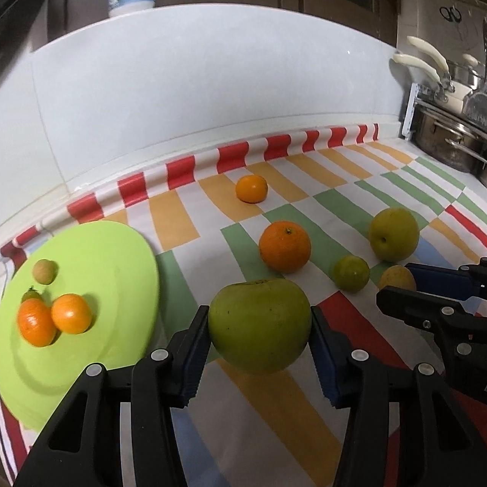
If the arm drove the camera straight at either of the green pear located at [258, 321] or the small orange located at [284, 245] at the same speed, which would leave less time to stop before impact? the green pear
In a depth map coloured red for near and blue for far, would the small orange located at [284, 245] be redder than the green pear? no
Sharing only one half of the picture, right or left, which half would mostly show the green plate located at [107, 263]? left
